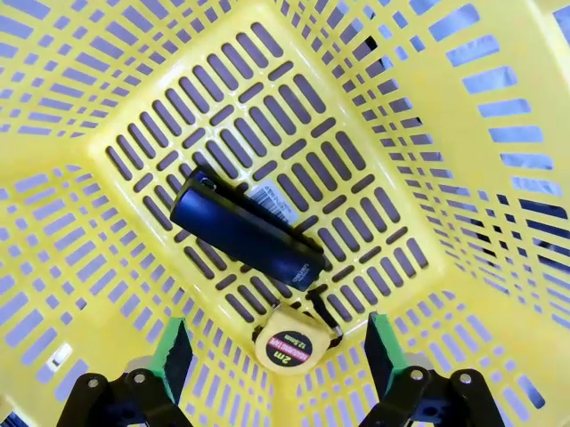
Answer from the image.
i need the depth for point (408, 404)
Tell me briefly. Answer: Close to 7.5 cm.
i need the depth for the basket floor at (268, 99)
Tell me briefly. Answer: Close to 23.1 cm.
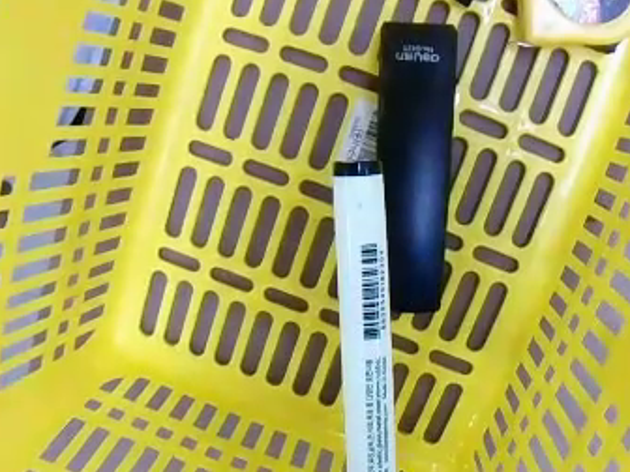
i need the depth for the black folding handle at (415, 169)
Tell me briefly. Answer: Close to 24.9 cm.
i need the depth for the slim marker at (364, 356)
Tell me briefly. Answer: Close to 12.8 cm.
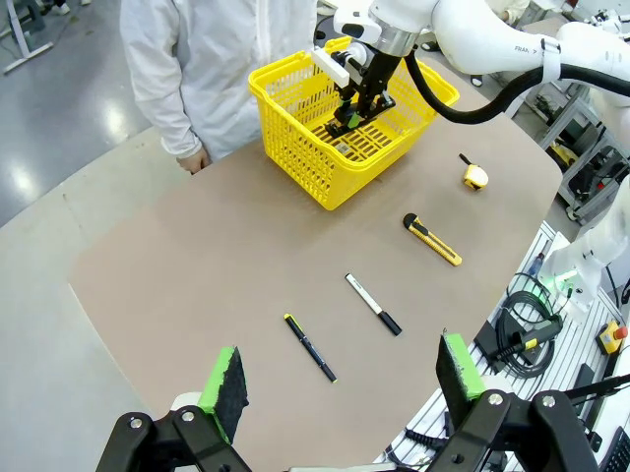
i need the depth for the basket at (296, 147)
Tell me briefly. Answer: Close to 57.5 cm.
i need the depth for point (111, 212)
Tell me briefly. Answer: Close to 154.9 cm.
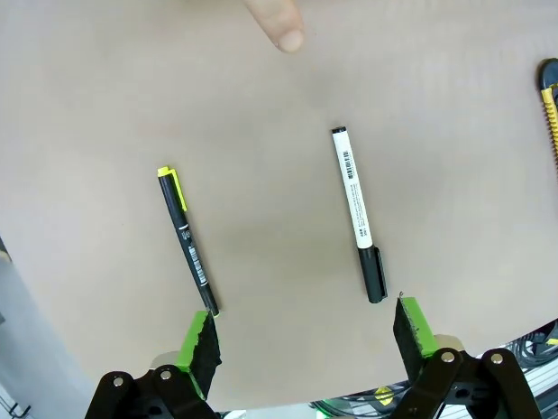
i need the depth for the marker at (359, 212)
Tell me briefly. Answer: Close to 22.6 cm.
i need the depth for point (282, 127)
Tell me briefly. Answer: Close to 22.0 cm.
